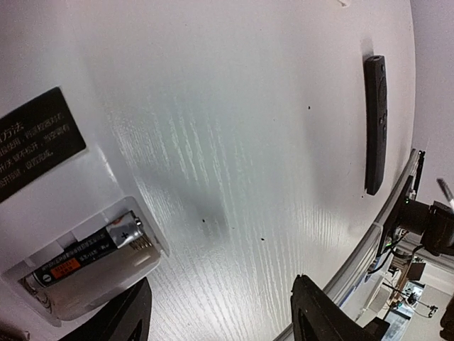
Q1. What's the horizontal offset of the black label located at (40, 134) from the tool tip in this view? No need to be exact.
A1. Left 0.04 m.

